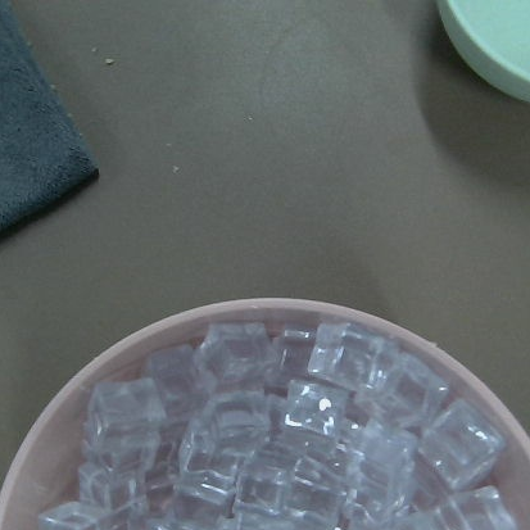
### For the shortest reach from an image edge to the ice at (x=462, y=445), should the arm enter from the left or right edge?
right

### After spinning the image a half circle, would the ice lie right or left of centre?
left

